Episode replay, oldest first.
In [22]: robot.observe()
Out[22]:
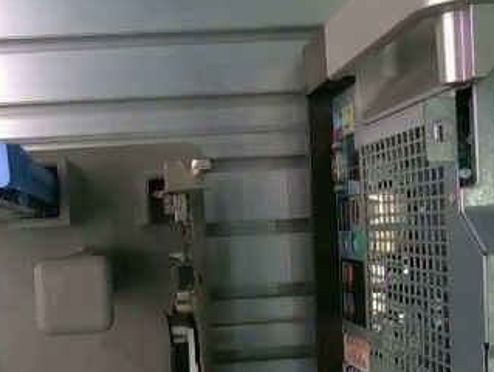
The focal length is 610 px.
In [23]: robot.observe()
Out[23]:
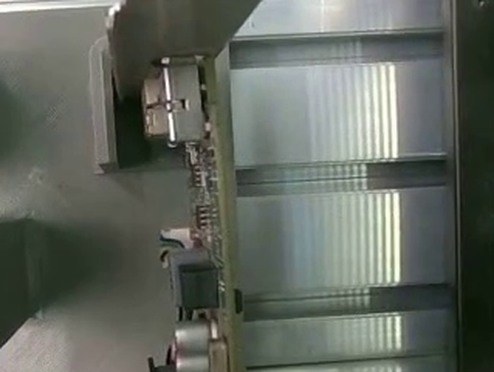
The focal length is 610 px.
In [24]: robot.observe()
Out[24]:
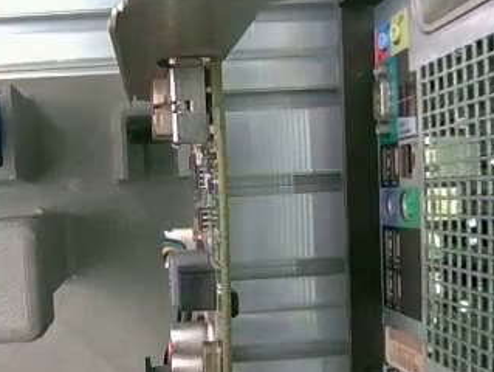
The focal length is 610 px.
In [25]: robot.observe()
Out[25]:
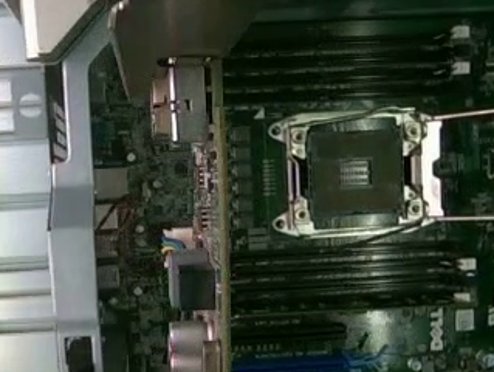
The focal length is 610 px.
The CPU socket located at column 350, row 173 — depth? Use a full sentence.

In camera coordinates, the CPU socket located at column 350, row 173 has a depth of 0.384m.

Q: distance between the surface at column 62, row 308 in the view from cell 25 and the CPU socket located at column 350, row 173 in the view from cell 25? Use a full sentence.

The Euclidean distance from the surface at column 62, row 308 in the view from cell 25 to the CPU socket located at column 350, row 173 in the view from cell 25 measures 0.221m.

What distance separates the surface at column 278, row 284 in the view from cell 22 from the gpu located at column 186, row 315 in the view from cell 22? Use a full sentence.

The segment joining the surface at column 278, row 284 in the view from cell 22 and the gpu located at column 186, row 315 in the view from cell 22 has a length of 0.098m.

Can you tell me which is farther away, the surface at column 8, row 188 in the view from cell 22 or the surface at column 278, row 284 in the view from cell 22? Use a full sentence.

From the camera's viewpoint, the farther of the surface at column 8, row 188 in the view from cell 22 and the surface at column 278, row 284 in the view from cell 22 is the surface at column 278, row 284 in the view from cell 22.

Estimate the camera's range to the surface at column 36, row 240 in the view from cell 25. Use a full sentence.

The distance from the camera to the surface at column 36, row 240 in the view from cell 25 is 0.371m.

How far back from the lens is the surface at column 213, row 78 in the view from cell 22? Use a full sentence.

The camera sees the surface at column 213, row 78 in the view from cell 22 at a depth of 0.386m.

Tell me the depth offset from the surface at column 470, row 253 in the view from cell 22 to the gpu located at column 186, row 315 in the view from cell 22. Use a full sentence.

The difference in camera distance, the gpu located at column 186, row 315 in the view from cell 22 minus the surface at column 470, row 253 in the view from cell 22, is 0.064m.

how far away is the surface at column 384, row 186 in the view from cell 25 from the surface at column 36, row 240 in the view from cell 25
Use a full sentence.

The surface at column 384, row 186 in the view from cell 25 lies at a distance from the surface at column 36, row 240 in the view from cell 25 of about 0.218m.

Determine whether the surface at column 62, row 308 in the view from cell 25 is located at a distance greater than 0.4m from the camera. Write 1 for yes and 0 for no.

0

